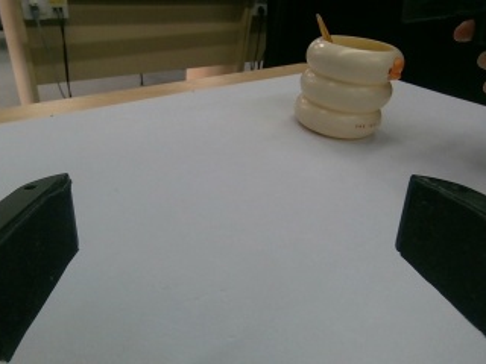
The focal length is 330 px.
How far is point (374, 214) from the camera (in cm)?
27.5
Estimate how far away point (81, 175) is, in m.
0.293
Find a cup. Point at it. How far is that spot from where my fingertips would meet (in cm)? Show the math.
Where the fingertips would meet: at (231, 188), depth ≈ 11.2 cm
Cup: at (354, 64), depth ≈ 33.7 cm
Forward = object depth - fingertip depth = 33.7 - 11.2 = 22.5 cm
Right of the fingertips ≈ 14.7 cm
Down from the fingertips ≈ -12.3 cm
Straight-line distance = sqrt(forward^2 + right^2 + down^2) = sqrt(22.5^2 + 14.7^2 + (-12.3)^2) = 29.6 cm
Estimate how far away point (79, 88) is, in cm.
242.6
